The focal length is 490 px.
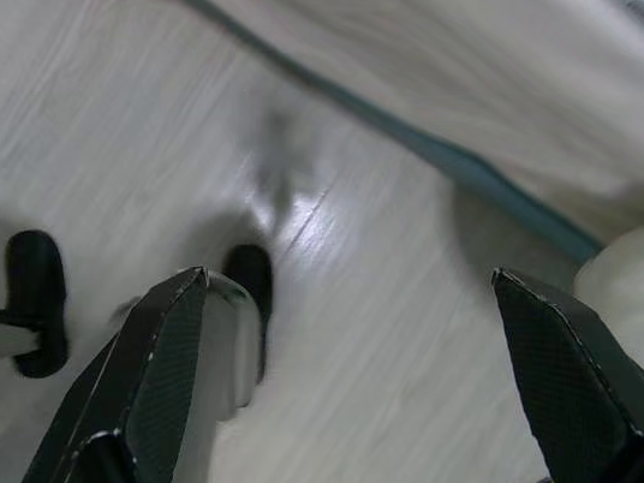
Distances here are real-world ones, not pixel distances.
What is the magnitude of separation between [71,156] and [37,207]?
0.261ft

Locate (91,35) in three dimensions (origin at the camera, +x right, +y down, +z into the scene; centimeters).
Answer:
(-30.3, -27.1, 62.3)

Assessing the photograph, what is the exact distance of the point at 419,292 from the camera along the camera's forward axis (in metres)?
0.71

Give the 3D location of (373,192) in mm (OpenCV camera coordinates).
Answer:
(72, -68, 683)

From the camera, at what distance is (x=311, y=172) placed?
2.188 feet

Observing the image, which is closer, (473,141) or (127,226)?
(473,141)

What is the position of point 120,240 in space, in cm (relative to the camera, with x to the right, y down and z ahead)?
(-26.9, -0.1, 64.7)

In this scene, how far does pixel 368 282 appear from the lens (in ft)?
2.29

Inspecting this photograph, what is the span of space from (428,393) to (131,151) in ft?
1.77

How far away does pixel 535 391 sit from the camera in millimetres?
95

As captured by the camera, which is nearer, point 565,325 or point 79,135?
point 565,325

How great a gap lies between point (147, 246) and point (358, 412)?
0.38 metres

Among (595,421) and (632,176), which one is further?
(632,176)

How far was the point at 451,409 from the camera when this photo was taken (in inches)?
28.95

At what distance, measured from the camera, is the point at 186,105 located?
63.8 cm

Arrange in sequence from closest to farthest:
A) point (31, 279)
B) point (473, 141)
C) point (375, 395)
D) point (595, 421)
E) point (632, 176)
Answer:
point (595, 421) → point (632, 176) → point (473, 141) → point (31, 279) → point (375, 395)

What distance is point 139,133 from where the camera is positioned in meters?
0.64

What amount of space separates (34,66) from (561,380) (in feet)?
2.36

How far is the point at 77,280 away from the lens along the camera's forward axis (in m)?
0.65

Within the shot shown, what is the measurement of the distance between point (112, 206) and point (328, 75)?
375mm

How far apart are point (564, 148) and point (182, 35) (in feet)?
1.70

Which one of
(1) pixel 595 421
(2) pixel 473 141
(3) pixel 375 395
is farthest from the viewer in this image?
(3) pixel 375 395

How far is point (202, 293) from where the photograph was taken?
112 mm
